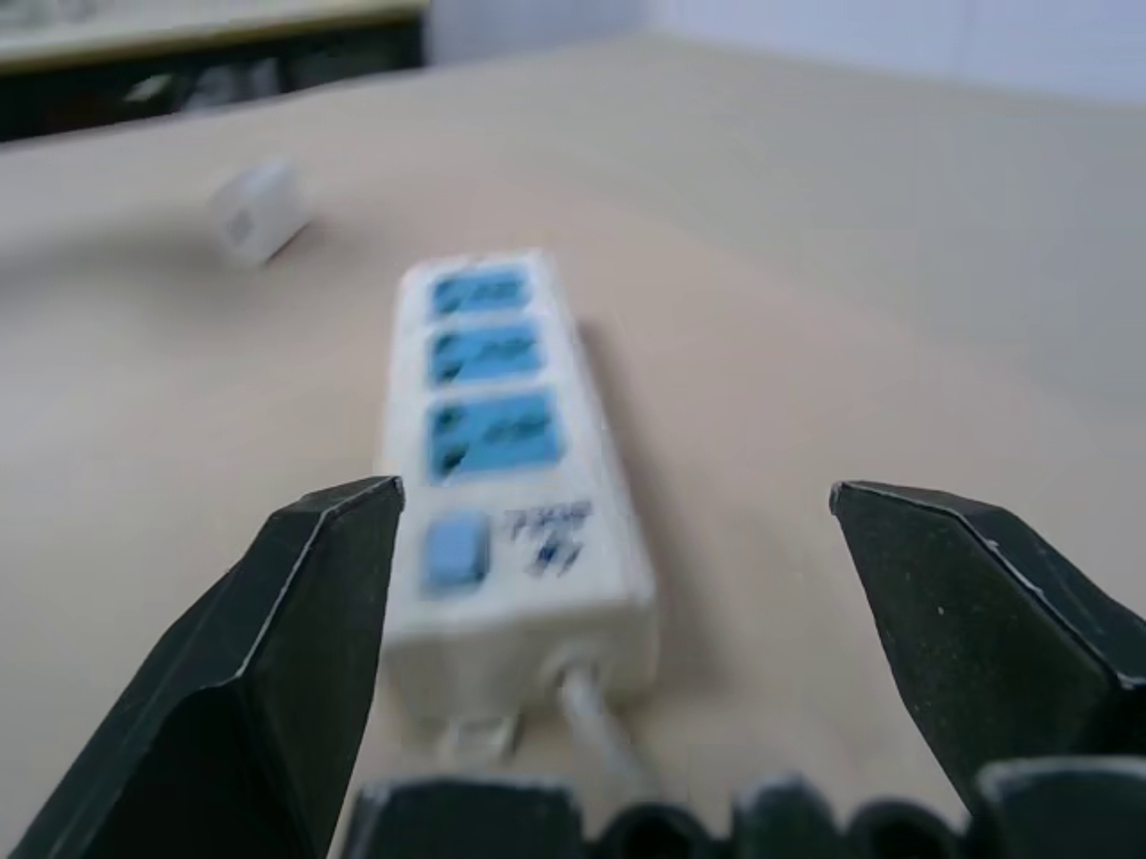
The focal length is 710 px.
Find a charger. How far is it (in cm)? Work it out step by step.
Position in the image: (256, 212)
Edge pixels: (240, 174), (278, 250)
Size in pixels = √((278 − 240)² + (250 − 174)²) = 85 px
Actual size ≈ 4.1 cm
Distance from the camera = focal length × actual size ÷ size in pixels = 710 × 4.1 ÷ 85 = 34.2 cm
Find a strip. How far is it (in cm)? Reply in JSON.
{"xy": [502, 448], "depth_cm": 17.7}
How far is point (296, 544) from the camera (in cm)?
7.0
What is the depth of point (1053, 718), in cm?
6.3
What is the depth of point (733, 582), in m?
0.183
